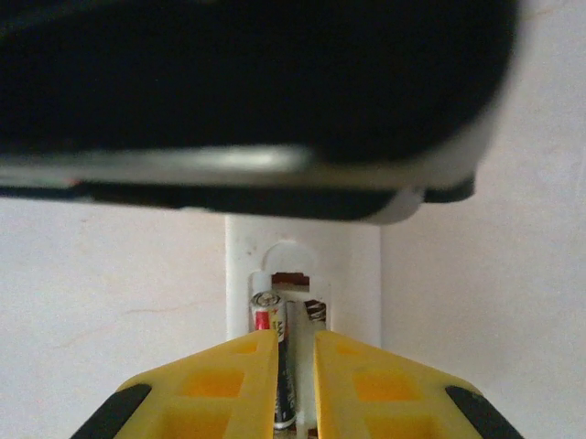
The camera is separated from the bare spring seen at 316,313 by 0.103 m.
Of the point at 26,305 and the point at 556,16, the shallower in depth is the point at 556,16.
The depth of the point at 170,251 exceeds that of the point at 542,176 by 0.041 m.
The camera sees the remote control seen at 362,265 at a depth of 0.102 m.
The estimated depth of the point at 527,345 from the camera is 0.102 m.
The photo places the point at 422,284 at a depth of 0.111 m.
